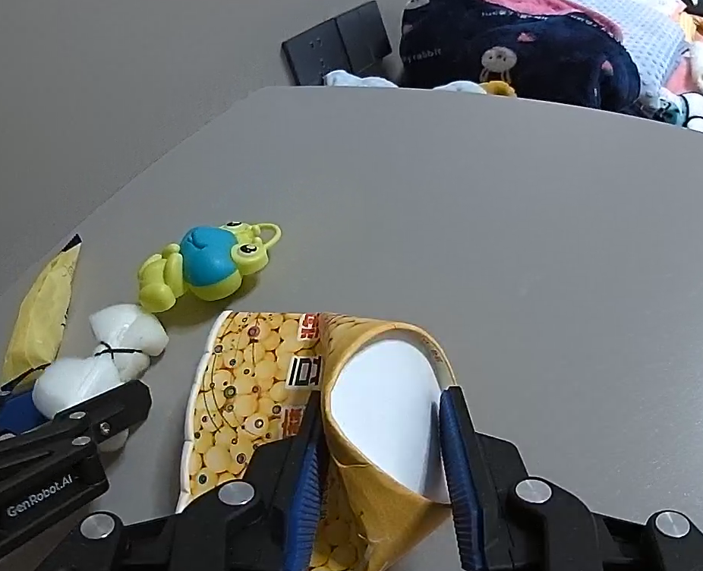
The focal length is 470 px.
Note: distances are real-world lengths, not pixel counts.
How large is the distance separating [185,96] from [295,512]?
45.6cm

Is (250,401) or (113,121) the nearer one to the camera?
(250,401)

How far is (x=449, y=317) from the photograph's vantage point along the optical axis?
0.614ft

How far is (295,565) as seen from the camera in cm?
6.8

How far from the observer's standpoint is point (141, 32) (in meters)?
0.368

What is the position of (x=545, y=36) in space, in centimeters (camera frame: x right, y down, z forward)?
(21.0, -27.8, 43.2)

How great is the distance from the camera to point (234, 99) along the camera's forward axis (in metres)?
0.475

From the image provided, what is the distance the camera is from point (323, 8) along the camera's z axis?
1.678 feet

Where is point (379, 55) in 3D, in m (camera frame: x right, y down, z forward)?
(0.034, -0.321, 0.594)

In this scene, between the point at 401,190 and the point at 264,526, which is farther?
the point at 401,190

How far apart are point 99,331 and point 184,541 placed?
0.177 metres

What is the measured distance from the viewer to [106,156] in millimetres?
391

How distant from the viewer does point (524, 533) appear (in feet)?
0.220

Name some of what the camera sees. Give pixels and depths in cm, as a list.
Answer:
- grey table [499, 232]: 21.3 cm
- crushed yellow paper cup [263, 385]: 14.5 cm

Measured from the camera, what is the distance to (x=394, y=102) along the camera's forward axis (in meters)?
0.355

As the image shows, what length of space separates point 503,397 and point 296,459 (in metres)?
0.091

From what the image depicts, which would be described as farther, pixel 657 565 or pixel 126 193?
pixel 126 193

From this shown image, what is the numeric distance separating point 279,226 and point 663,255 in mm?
206
